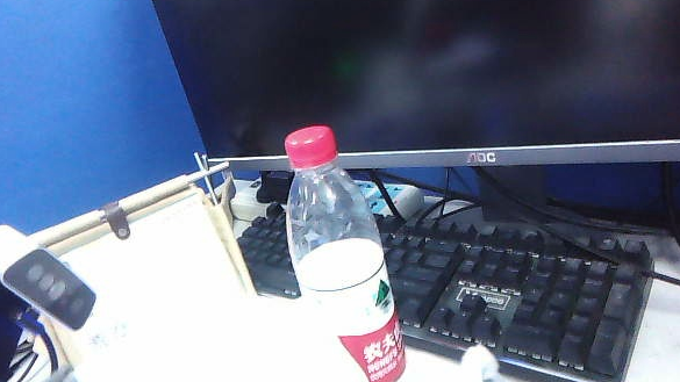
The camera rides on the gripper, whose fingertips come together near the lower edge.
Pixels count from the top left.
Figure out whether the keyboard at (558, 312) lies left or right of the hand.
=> right
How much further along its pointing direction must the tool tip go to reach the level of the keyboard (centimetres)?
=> approx. 21.7 cm
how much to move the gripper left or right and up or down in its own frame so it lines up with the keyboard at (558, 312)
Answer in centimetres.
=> 17.8 cm to the right and 21.3 cm down
